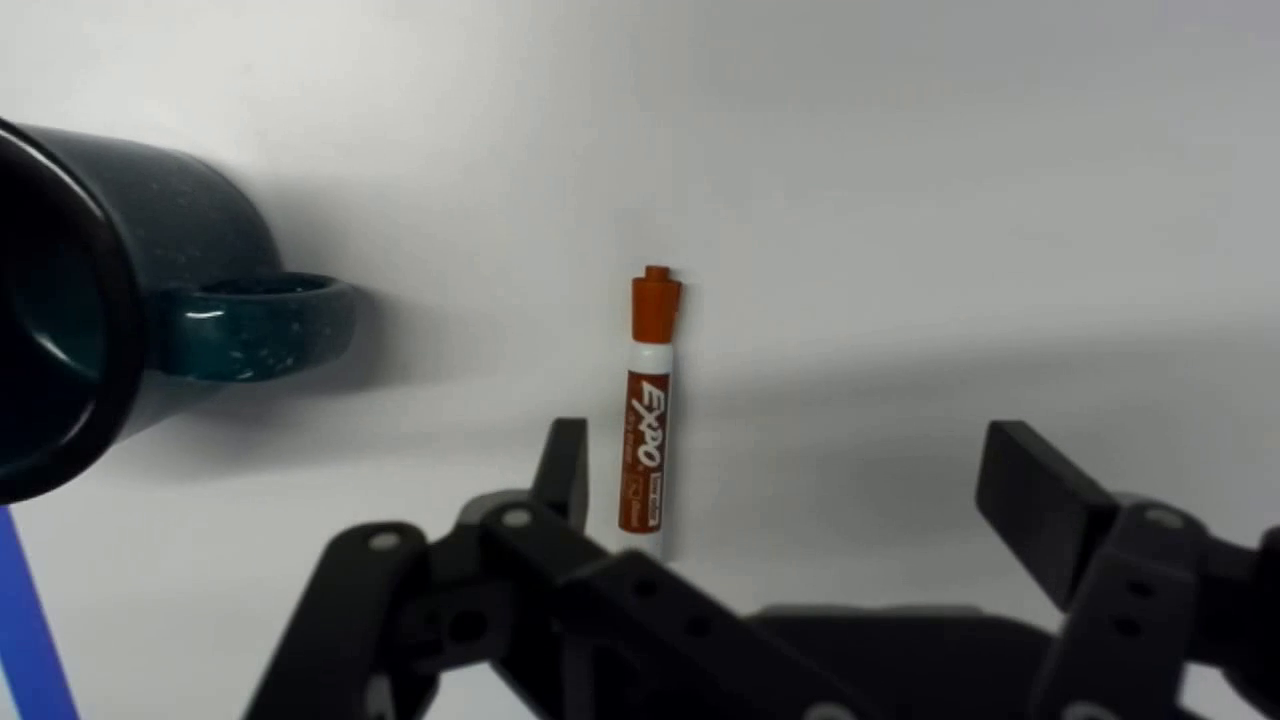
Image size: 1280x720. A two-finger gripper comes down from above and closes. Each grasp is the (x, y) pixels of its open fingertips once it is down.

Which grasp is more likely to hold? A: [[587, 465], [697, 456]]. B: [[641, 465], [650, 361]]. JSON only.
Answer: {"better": "A", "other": "too_narrow"}

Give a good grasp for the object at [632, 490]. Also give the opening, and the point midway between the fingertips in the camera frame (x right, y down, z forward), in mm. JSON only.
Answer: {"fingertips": [[598, 407], [693, 412]], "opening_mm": 38, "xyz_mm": [0, 18, 291]}

